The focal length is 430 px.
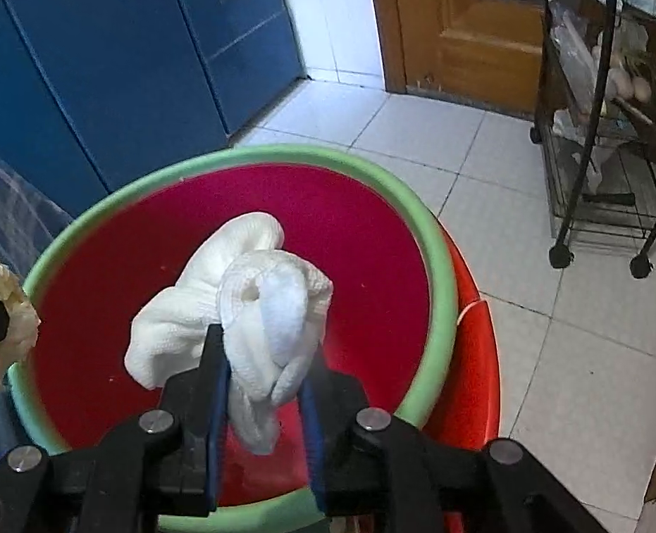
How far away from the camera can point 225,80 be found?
1.062m

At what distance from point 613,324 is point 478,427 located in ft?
2.282

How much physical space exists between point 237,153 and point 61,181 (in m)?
0.666

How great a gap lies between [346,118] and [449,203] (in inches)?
17.45

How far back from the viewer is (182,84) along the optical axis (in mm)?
942

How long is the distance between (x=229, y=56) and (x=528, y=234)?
2.844 feet

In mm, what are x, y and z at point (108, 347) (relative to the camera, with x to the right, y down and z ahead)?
(-156, 62, 280)

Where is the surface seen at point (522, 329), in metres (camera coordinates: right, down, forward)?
(0.360, 0.121, 0.736)

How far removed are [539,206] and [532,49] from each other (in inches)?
16.05

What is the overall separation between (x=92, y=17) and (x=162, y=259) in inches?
27.03

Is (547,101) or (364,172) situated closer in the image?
(364,172)

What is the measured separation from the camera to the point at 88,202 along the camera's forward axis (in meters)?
0.834

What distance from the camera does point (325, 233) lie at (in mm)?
319

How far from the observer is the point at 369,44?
1158mm

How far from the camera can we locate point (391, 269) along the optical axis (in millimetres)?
280

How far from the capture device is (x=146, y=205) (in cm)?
29.0

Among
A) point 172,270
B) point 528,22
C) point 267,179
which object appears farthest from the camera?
point 528,22

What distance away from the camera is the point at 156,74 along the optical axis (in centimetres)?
86.3

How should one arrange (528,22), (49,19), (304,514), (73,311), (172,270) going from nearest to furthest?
(304,514) < (73,311) < (172,270) < (49,19) < (528,22)

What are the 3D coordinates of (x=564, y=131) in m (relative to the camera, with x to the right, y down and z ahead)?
(0.517, -0.270, 0.796)

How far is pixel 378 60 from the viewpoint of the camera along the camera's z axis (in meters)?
1.196

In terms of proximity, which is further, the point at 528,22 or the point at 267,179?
the point at 528,22

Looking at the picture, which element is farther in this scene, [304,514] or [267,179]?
[267,179]
